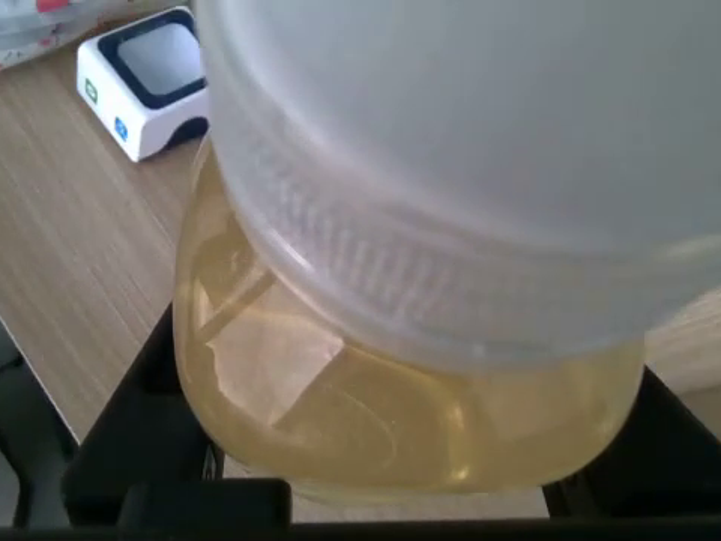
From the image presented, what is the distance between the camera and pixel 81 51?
1.235 feet

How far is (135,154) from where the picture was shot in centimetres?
40.3

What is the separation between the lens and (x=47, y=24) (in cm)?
39.8

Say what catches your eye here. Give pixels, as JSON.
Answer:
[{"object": "bottle", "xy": [424, 301]}]

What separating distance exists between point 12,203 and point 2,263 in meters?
0.051

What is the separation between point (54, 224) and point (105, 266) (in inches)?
2.01

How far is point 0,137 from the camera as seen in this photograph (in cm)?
36.9

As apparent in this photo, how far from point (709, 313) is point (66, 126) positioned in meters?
0.576

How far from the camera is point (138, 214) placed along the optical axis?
392 millimetres

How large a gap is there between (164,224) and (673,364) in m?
0.489

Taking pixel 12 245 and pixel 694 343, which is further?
pixel 694 343

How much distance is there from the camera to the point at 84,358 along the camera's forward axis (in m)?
0.328

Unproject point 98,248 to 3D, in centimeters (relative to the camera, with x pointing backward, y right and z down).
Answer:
(-36.5, -20.3, -1.7)

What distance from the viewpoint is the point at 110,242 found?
0.372 meters

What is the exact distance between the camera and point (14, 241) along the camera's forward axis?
0.340 metres

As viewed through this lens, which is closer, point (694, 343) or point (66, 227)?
point (66, 227)

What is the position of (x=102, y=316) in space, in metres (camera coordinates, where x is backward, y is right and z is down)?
(-0.346, -0.189, 0.034)
